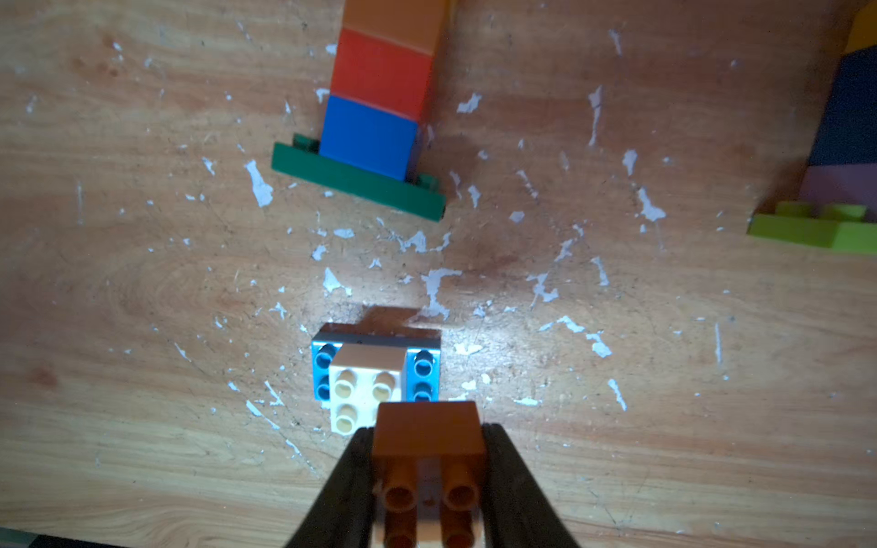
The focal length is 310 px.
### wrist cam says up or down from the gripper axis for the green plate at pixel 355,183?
Up

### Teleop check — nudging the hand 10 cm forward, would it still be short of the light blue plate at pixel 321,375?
No

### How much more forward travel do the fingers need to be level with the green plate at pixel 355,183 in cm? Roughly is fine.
About 5 cm

